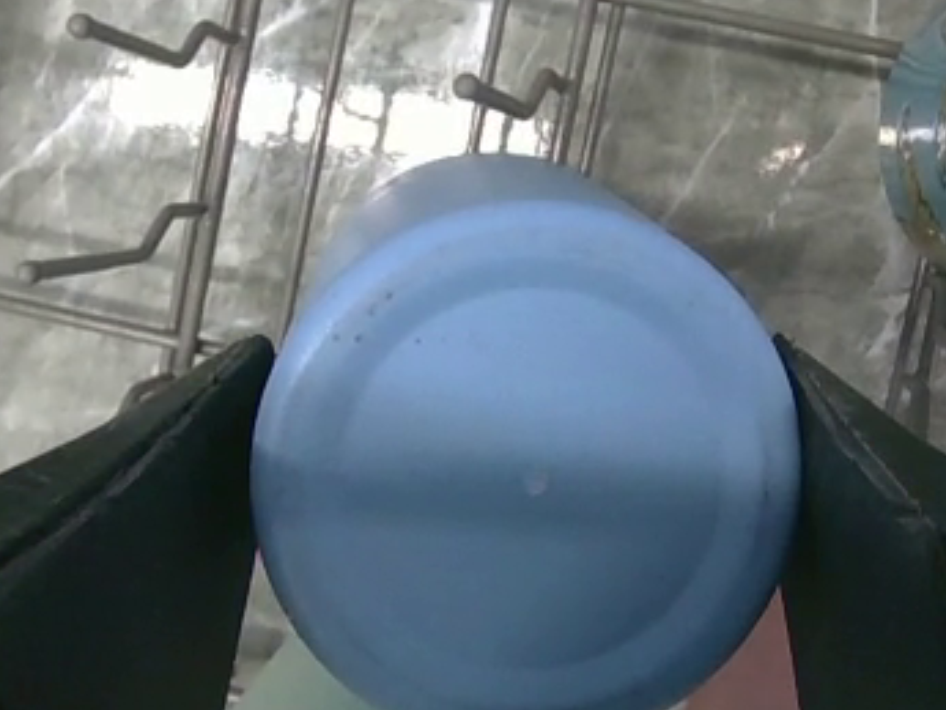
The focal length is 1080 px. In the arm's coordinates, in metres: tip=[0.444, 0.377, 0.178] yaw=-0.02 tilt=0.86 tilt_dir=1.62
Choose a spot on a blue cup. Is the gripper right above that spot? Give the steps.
Blue cup: pixel (525, 437)
Where the gripper would land: (516, 372)
Error right in the image ≈ 0.005 m
Error up in the image ≈ -0.002 m
Image right, in the arm's axes = (cos(yaw), sin(yaw)) = (cos(-0.02), sin(-0.02)) = (1.000, -0.020)
Image up, in the arm's axes = (-sin(yaw), cos(yaw)) = (0.020, 1.000)
Move = error right * image right + error up * image up = 0.005 * (1.000, -0.020) + (-0.002) * (0.020, 1.000) = (0.005, -0.002) m
Target = tip + move = (0.444, 0.377) + (0.005, -0.002) = (0.449, 0.375) m
Length of the move = sqrt(0.005^2 + (-0.002)^2) = 0.005 m
Lined up (within 0.02 m)? 0.005 < 0.02, so yes
